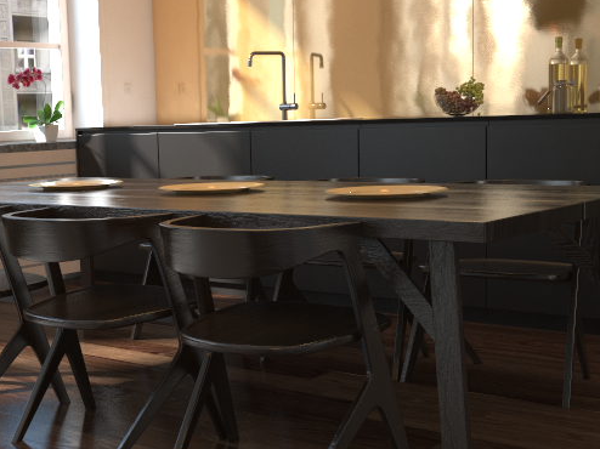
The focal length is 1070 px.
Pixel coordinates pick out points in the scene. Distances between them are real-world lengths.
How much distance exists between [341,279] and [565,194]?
215cm

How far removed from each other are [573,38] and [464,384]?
118 inches

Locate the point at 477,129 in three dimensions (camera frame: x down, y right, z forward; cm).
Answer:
(-40, 74, 463)

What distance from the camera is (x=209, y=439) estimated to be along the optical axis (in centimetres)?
307

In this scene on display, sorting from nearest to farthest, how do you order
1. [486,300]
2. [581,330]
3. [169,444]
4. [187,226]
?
[187,226]
[169,444]
[581,330]
[486,300]

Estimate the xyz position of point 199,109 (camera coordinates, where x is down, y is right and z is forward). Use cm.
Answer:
(-69, -60, 644)

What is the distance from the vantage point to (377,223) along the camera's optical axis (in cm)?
253

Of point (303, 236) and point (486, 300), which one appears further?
point (486, 300)

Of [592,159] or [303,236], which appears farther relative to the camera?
[592,159]

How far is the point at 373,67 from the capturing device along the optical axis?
5714mm

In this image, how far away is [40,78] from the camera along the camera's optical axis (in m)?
5.96

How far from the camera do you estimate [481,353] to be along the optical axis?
163 inches

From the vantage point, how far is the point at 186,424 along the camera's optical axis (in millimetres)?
2780

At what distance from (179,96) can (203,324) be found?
13.0 ft

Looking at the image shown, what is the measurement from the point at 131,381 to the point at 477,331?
5.09ft

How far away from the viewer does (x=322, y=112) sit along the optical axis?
19.5 feet

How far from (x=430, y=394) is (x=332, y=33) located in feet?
9.19

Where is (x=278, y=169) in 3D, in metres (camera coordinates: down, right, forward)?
(-0.27, -0.11, 5.26)

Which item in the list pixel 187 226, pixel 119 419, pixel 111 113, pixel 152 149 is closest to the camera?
pixel 187 226

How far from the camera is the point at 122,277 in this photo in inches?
237

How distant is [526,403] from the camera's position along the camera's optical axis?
3.43m

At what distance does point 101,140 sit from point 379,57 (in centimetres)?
159

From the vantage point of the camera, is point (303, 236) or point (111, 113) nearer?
point (303, 236)
